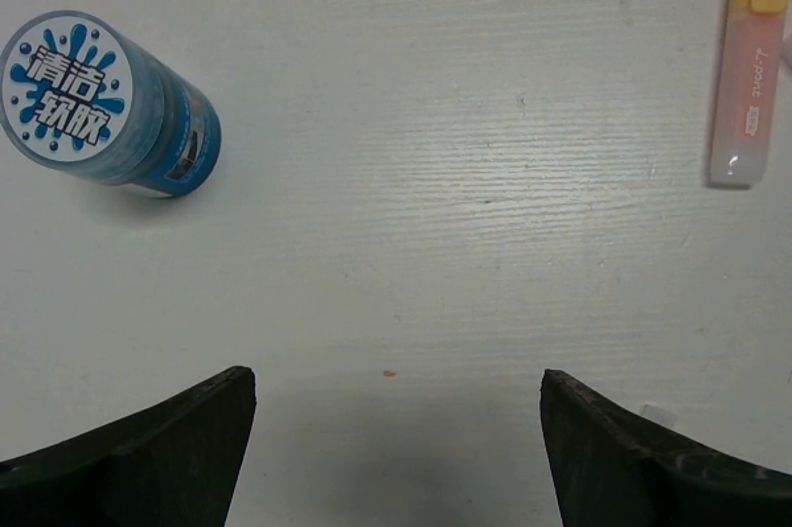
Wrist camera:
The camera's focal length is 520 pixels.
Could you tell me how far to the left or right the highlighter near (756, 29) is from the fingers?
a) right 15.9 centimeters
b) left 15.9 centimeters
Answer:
a
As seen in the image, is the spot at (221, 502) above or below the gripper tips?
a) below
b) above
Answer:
a
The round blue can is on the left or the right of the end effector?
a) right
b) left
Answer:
b
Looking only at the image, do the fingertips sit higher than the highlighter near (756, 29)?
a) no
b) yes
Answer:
a
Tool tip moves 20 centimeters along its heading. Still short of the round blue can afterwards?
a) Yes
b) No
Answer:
b
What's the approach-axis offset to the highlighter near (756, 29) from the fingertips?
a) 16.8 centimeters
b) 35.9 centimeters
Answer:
a
